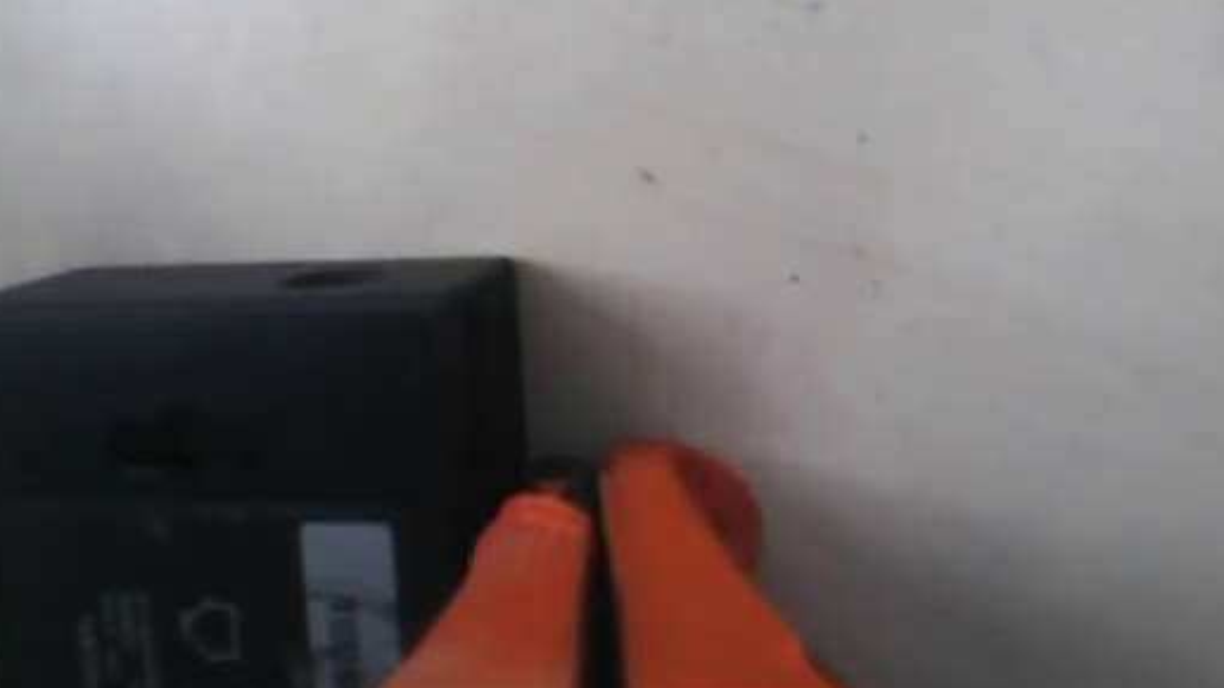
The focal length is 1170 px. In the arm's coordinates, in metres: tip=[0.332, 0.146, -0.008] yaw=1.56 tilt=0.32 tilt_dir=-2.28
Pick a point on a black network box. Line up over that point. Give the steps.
Black network box: at (236, 470)
Spot straight below the gripper: (628, 514)
Offset right in the picture ≈ -0.034 m
Offset up in the picture ≈ 0.011 m
Picture right, in the arm's axes = (cos(yaw), sin(yaw)) = (cos(1.56), sin(1.56)) = (0.011, 1.000)
Picture up, in the arm's axes = (-sin(yaw), cos(yaw)) = (-1.000, 0.011)
Move = offset right · picture right + offset up · picture up = -0.034 · (0.011, 1.000) + 0.011 · (-1.000, 0.011) = (-0.011, -0.034) m
Target = tip + move = (0.332, 0.146) + (-0.011, -0.034) = (0.321, 0.112) m
Distance to move = √((-0.011)² + (-0.034)²) = 0.036 m
Lined up before moving (within 0.02 m)? 0.036 ≥ 0.02, so no
